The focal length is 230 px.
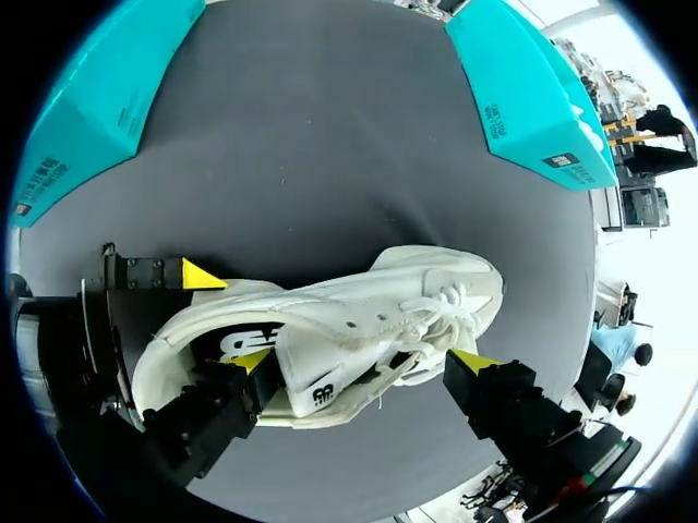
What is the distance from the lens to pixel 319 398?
0.309ft

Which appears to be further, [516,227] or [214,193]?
[516,227]

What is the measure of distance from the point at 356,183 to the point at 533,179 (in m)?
0.32

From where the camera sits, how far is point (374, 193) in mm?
198

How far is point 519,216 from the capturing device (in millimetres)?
270

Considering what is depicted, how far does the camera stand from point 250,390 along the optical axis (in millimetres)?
72

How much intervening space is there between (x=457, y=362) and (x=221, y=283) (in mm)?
153

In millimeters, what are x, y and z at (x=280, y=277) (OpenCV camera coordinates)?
(-67, 7, 177)

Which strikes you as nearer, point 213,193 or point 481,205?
point 213,193

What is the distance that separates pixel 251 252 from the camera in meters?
0.17

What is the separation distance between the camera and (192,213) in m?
0.15

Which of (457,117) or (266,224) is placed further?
(457,117)

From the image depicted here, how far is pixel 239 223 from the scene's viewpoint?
16.4cm

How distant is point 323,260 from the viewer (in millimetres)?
188

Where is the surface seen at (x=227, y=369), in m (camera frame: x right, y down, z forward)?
(-0.051, 0.038, 0.068)

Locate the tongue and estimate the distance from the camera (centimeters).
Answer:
(317, 384), 9.2 centimeters

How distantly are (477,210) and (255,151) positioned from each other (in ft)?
0.79

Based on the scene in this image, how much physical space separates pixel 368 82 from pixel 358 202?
14.4 cm
